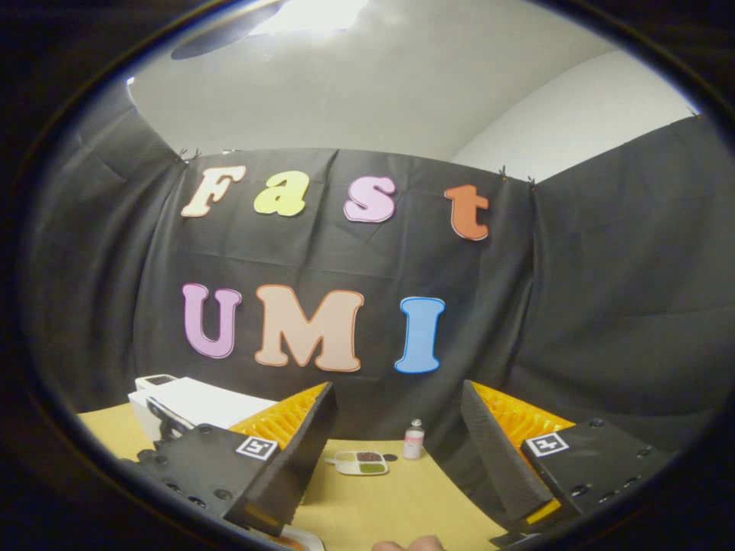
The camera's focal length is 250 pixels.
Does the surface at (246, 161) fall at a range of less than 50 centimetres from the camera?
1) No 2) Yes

1

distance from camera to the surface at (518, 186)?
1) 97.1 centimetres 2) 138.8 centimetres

1

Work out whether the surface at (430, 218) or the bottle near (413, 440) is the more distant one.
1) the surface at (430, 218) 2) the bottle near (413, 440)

1

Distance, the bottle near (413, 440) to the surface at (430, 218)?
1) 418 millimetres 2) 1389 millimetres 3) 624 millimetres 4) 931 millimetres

4

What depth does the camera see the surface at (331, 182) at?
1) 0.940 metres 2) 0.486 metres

1

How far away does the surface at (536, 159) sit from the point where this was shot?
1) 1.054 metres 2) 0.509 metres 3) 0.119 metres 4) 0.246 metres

1

